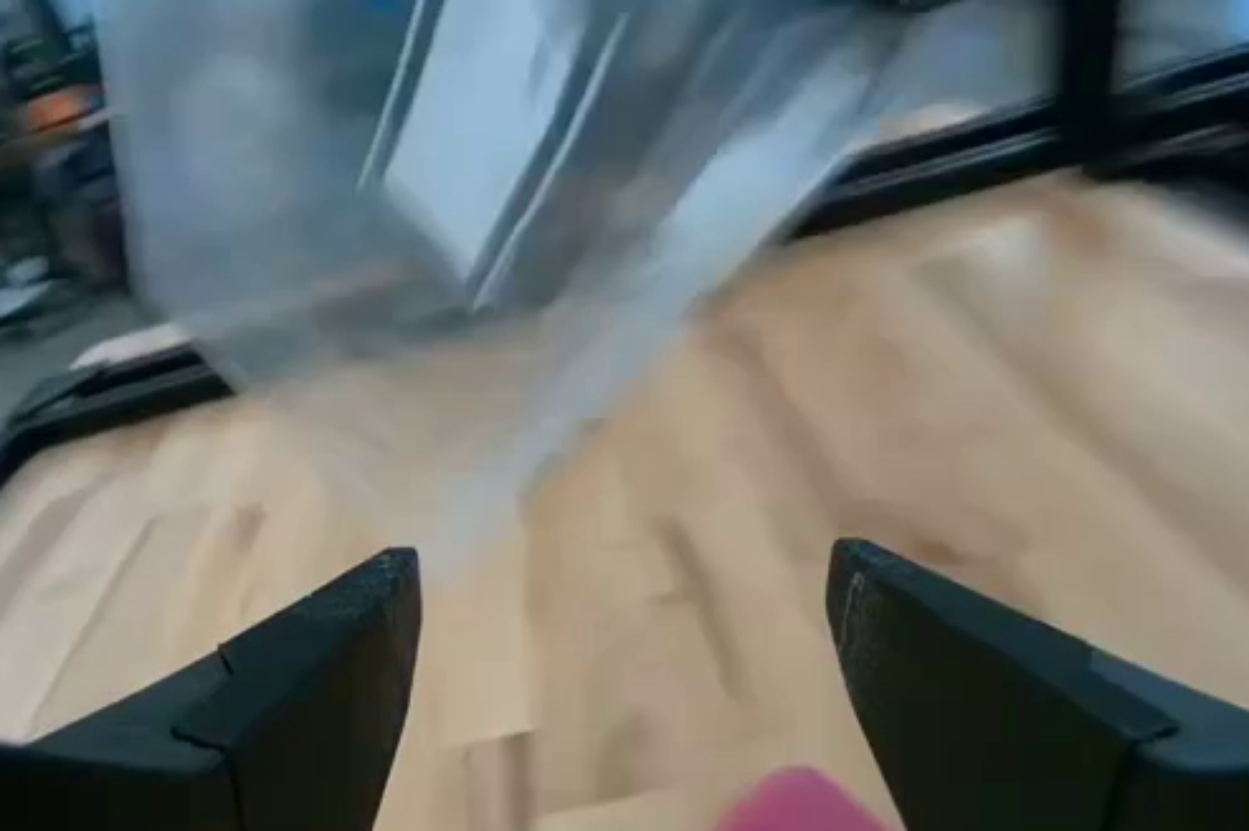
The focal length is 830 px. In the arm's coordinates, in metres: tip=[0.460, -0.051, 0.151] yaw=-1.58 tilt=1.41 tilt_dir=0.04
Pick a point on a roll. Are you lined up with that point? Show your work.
Roll: at (809, 829)
Going straight down, the gripper lands: below the picture
Offset right in the picture ≈ 0.018 m
Offset up in the picture ≈ 0.057 m
Picture right, in the arm's axes = (cos(yaw), sin(yaw)) = (cos(-1.58), sin(-1.58)) = (-0.009, -1.000)
Picture up, in the arm's axes = (-sin(yaw), cos(yaw)) = (1.000, -0.009)
Move = offset right · picture right + offset up · picture up = 0.018 · (-0.009, -1.000) + 0.057 · (1.000, -0.009) = (0.057, -0.019) m
Goal = tip + move = (0.460, -0.051) + (0.057, -0.019) = (0.517, -0.070) m
Distance to move = √(0.057² + (-0.019)²) = 0.060 m
Lined up (within 0.02 m)? 0.060 ≥ 0.02, so no
